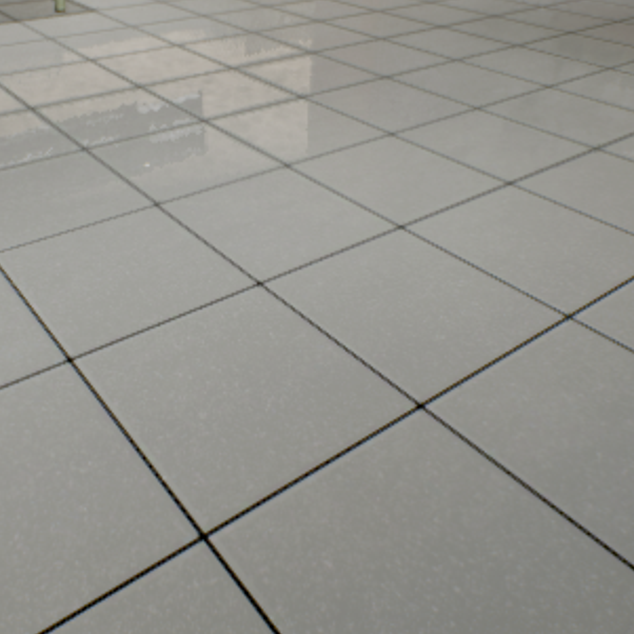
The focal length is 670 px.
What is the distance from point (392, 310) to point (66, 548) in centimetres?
88

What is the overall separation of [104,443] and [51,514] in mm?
163

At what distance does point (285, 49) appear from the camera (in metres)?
3.37

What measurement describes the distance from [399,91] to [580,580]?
2256mm

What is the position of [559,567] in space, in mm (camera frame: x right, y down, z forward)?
(347, 363, 1128)

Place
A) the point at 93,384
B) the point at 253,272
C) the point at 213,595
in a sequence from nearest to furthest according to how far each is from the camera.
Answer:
the point at 213,595
the point at 93,384
the point at 253,272

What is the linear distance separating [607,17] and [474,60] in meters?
1.48

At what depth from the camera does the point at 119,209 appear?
74.2 inches

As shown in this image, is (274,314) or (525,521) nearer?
(525,521)

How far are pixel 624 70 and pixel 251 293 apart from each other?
2.62 metres

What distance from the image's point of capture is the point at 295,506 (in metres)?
1.15

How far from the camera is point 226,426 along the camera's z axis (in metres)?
1.27

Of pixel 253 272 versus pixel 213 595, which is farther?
pixel 253 272

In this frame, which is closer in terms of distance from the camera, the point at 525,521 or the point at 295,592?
the point at 295,592

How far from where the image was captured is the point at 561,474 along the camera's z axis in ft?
4.19

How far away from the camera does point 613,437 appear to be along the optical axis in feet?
4.47

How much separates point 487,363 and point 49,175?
4.66 feet

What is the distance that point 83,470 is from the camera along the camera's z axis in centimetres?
115

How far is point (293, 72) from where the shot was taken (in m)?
3.06

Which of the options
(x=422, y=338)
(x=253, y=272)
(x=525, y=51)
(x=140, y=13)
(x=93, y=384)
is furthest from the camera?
(x=140, y=13)

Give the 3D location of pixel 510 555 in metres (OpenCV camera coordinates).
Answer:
(0.28, 0.35, 1.13)

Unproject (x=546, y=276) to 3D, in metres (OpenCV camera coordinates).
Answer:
(0.55, -0.11, 1.79)

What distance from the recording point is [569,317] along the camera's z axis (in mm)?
1659
